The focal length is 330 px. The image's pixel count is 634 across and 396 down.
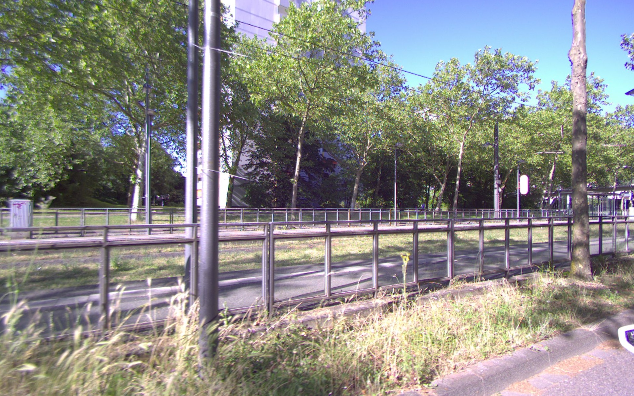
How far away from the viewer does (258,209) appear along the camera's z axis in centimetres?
1463

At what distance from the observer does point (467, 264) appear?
245 inches

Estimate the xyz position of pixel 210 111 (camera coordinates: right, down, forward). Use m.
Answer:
(-0.76, -0.60, 2.27)

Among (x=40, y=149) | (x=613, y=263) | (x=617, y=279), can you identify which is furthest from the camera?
(x=40, y=149)

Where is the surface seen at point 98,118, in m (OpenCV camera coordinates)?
(-17.68, -6.31, 26.01)

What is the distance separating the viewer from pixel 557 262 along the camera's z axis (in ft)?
20.8

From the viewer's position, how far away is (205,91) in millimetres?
2281

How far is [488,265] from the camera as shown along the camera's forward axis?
5.44 metres

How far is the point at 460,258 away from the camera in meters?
6.71

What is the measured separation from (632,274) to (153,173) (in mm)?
64925

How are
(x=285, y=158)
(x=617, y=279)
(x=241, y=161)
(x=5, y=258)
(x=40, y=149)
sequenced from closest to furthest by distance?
1. (x=617, y=279)
2. (x=5, y=258)
3. (x=40, y=149)
4. (x=285, y=158)
5. (x=241, y=161)

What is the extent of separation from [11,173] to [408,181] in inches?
1648

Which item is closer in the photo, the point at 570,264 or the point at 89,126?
the point at 570,264

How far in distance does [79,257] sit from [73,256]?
47 cm

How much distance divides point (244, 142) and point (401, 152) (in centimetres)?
2076

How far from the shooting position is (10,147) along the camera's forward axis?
25.6m

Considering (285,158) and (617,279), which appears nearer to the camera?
(617,279)

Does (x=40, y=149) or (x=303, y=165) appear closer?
(x=40, y=149)

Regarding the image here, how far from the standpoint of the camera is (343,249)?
9658mm

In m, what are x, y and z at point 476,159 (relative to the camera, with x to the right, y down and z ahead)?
(20.26, -5.05, 42.03)

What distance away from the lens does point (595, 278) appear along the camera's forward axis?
5313 millimetres

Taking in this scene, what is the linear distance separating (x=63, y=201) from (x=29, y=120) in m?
7.95

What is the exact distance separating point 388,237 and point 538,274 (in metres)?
7.53
